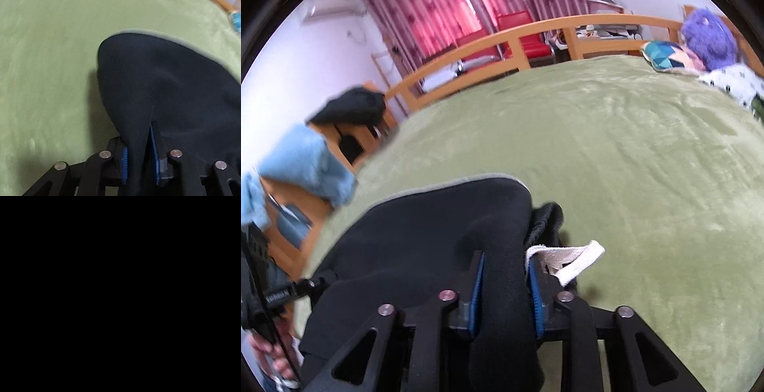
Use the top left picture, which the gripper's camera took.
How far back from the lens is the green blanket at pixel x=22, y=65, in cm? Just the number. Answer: 19.0
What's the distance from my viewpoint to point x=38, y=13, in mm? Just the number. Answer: 247
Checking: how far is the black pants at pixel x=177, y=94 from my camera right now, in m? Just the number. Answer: 0.155
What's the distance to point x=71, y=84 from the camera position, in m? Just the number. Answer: 0.205
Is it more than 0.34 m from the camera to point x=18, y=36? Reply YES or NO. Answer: NO
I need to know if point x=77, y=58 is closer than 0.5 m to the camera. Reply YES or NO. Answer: YES
